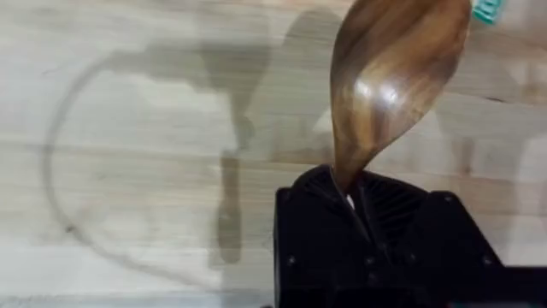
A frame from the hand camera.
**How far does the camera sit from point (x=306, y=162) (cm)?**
31.7

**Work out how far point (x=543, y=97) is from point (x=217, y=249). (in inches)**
16.1

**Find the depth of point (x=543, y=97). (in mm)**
365

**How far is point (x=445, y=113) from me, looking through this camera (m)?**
0.341

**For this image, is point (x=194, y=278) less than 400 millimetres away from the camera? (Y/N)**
Y

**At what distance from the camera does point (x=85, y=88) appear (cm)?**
26.5

